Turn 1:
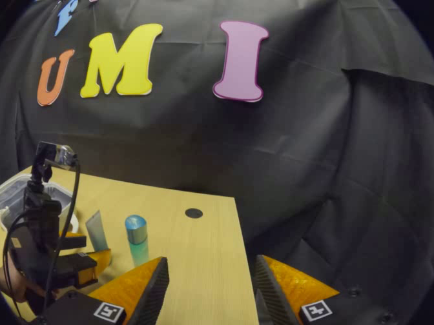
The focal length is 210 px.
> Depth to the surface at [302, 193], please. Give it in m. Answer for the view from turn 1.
0.784 m
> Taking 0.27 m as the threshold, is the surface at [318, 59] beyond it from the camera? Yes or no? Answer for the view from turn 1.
Yes
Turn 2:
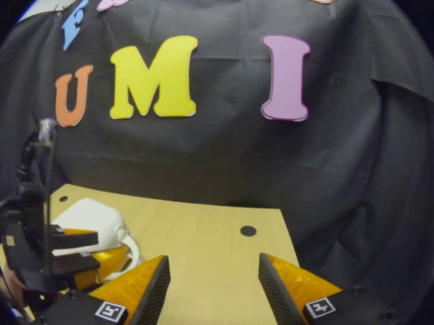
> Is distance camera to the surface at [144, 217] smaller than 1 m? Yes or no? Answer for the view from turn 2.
Yes
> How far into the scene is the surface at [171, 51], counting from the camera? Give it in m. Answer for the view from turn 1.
0.626 m
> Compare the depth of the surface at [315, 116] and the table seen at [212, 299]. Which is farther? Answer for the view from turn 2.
The surface at [315, 116]
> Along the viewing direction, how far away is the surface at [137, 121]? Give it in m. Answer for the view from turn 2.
0.719 m
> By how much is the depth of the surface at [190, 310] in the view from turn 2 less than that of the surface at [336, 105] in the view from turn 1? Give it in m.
0.331 m
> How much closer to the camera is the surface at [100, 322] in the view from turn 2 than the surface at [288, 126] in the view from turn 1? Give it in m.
0.651 m
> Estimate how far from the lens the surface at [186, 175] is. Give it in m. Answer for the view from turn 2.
0.762 m
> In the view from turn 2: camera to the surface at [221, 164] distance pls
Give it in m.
0.735 m
